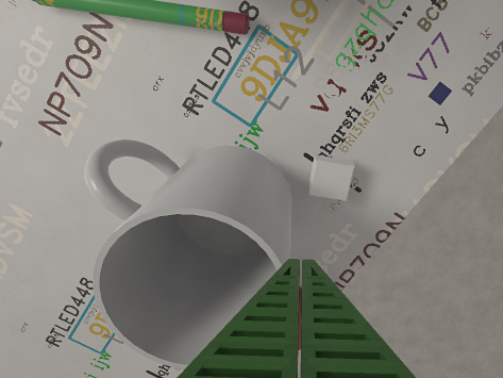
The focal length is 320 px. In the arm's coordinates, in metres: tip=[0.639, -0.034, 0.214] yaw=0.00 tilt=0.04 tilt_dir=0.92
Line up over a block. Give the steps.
Block: at (331, 178)
Spot straight below the gripper: (298, 163)
Error right in the image ~ 0.022 m
Error up in the image ~ -0.006 m
Image right, in the arm's axes = (cos(yaw), sin(yaw)) = (cos(0.00), sin(0.00)) = (1.000, 0.000)
Image up, in the arm's axes = (-sin(yaw), cos(yaw)) = (0.000, 1.000)
Move = error right * image right + error up * image up = 0.022 * (1.000, 0.000) + (-0.006) * (0.000, 1.000) = (0.022, -0.006) m
Target = tip + move = (0.639, -0.034) + (0.022, -0.006) = (0.661, -0.040) m
Distance to move = sqrt(0.022**2 + (-0.006)**2) = 0.023 m
Lined up before the move (within 0.02 m)? 0.023 >= 0.02, so no
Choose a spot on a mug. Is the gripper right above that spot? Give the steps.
Mug: at (187, 256)
Spot straight below the gripper: (298, 163)
Error right in the image ~ -0.077 m
Error up in the image ~ -0.062 m
Image right, in the arm's axes = (cos(yaw), sin(yaw)) = (cos(0.00), sin(0.00)) = (1.000, 0.000)
Image up, in the arm's axes = (-sin(yaw), cos(yaw)) = (0.000, 1.000)
Move = error right * image right + error up * image up = -0.077 * (1.000, 0.000) + (-0.062) * (0.000, 1.000) = (-0.077, -0.062) m
Target = tip + move = (0.639, -0.034) + (-0.077, -0.062) = (0.562, -0.096) m
Distance to move = sqrt((-0.077)**2 + (-0.062)**2) = 0.099 m
Lined up (within 0.02 m)? 0.099 >= 0.02, so no
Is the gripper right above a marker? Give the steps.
Marker: at (134, 7)
Spot straight below the gripper: (298, 163)
Error right in the image ~ -0.097 m
Error up in the image ~ 0.098 m
Image right, in the arm's axes = (cos(yaw), sin(yaw)) = (cos(0.00), sin(0.00)) = (1.000, 0.000)
Image up, in the arm's axes = (-sin(yaw), cos(yaw)) = (0.000, 1.000)
Move = error right * image right + error up * image up = -0.097 * (1.000, 0.000) + 0.098 * (0.000, 1.000) = (-0.097, 0.098) m
Target = tip + move = (0.639, -0.034) + (-0.097, 0.098) = (0.542, 0.064) m
Distance to move = sqrt((-0.097)**2 + 0.098**2) = 0.138 m
Lined up (within 0.02 m)? 0.138 >= 0.02, so no
